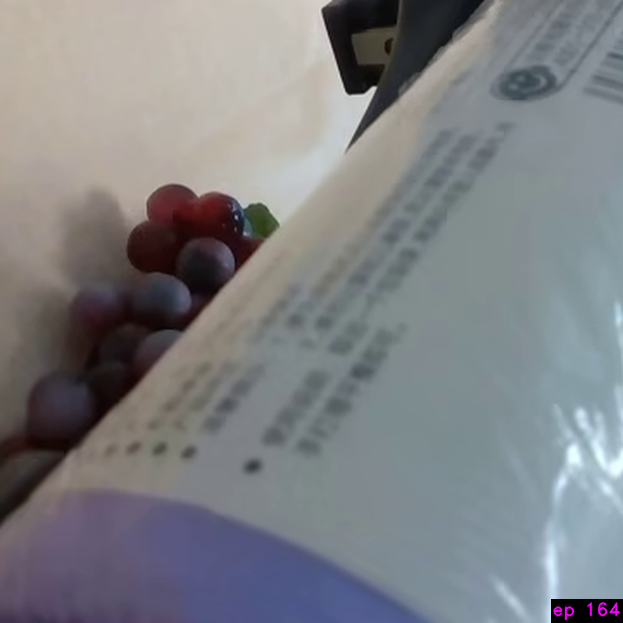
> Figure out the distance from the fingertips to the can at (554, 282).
~0.040 meters
